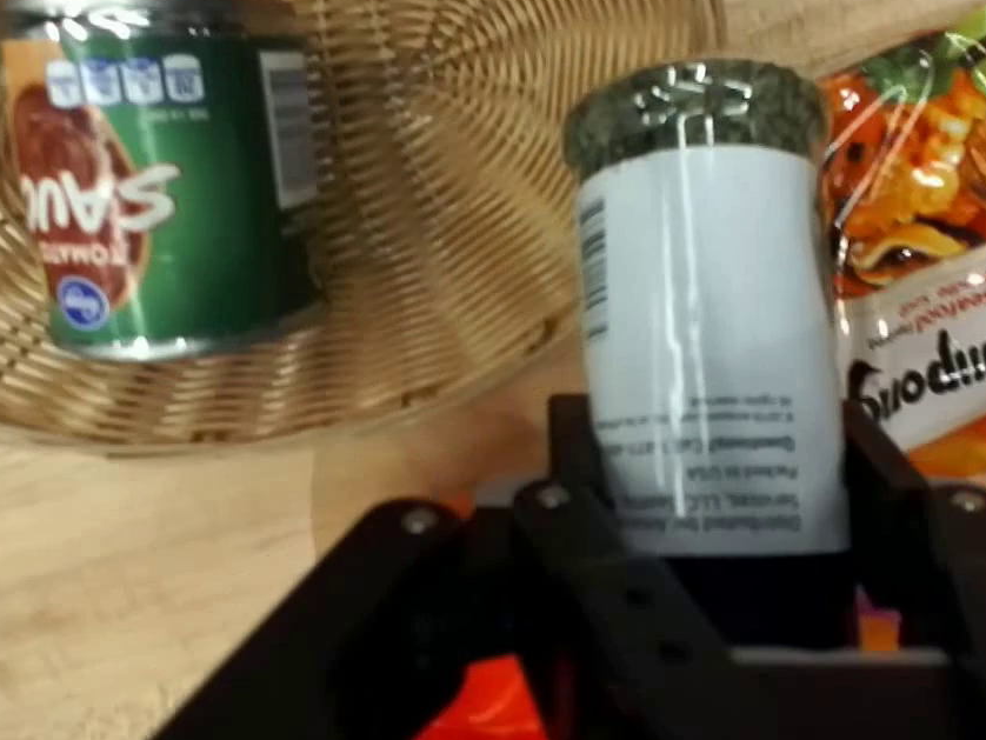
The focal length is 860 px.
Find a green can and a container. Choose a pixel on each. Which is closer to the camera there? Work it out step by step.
Green can: at (157, 78), depth ≈ 17.1 cm
Container: at (695, 139), depth ≈ 13.6 cm
Comparison: 13.6 < 17.1
Answer: container
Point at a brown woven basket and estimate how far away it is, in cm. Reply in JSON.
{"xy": [507, 19], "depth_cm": 23.4}
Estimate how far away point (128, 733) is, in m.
0.305
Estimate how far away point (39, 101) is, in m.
0.170
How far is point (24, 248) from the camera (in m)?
0.235
